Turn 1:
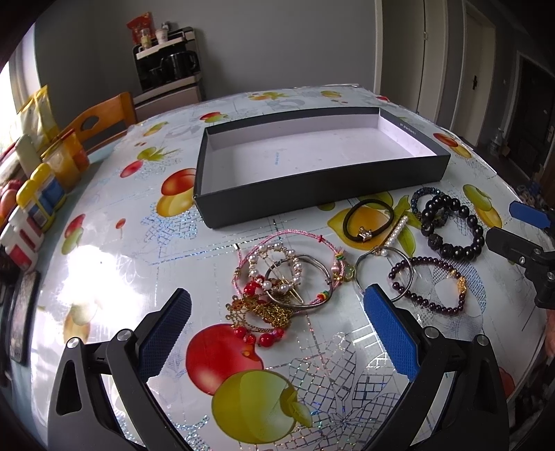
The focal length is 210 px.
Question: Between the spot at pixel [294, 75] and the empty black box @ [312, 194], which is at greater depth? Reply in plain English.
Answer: The spot at pixel [294, 75] is the farther one.

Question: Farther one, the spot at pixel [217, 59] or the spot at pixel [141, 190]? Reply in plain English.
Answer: Farther: the spot at pixel [217, 59]

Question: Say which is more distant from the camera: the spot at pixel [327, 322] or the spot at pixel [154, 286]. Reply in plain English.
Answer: I think the spot at pixel [154, 286].

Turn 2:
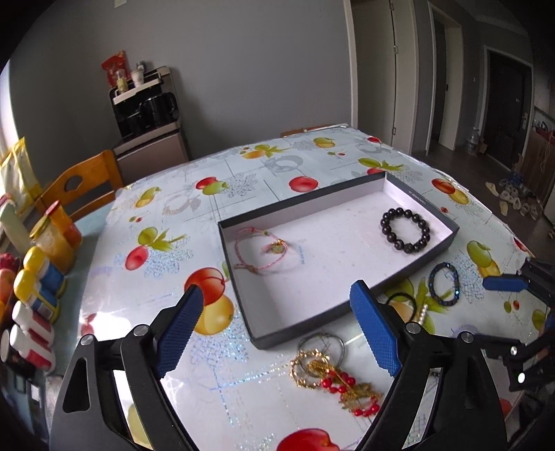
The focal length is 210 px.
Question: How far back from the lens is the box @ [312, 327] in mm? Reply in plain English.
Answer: Approximately 187mm.

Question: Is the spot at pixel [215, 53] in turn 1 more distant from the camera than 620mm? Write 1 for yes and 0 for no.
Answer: 1

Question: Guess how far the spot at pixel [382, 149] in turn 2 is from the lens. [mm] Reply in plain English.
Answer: About 493mm.

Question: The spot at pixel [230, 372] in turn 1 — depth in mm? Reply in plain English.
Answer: Estimated at 111mm.

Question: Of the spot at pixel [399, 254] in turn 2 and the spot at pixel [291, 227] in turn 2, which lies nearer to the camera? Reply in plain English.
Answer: Pretty sure it's the spot at pixel [399, 254] in turn 2.

